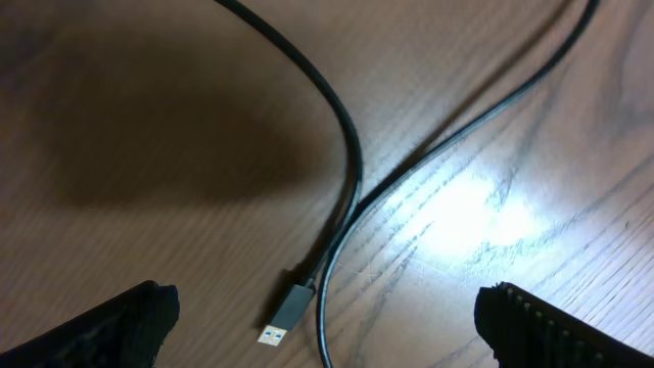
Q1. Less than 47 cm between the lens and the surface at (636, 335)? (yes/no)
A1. Yes

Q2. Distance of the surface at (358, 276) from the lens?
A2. 18 cm

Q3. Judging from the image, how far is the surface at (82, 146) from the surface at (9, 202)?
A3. 4 cm

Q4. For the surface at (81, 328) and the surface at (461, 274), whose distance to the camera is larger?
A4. The surface at (461, 274)

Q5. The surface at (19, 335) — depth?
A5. 16 cm

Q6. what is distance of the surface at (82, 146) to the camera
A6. 15 cm

